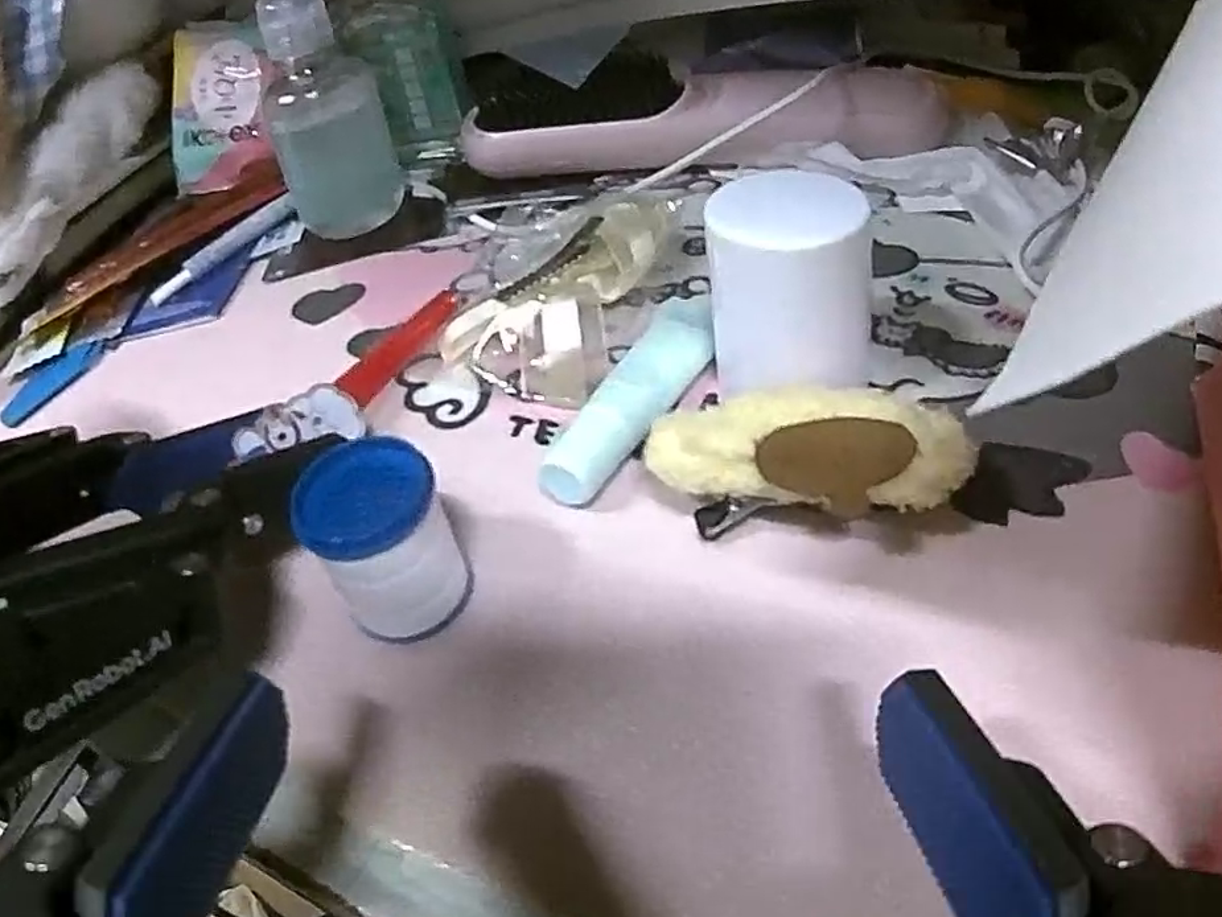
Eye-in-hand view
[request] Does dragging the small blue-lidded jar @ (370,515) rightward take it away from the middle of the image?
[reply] No
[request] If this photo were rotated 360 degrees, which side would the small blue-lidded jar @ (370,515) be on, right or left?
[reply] Left
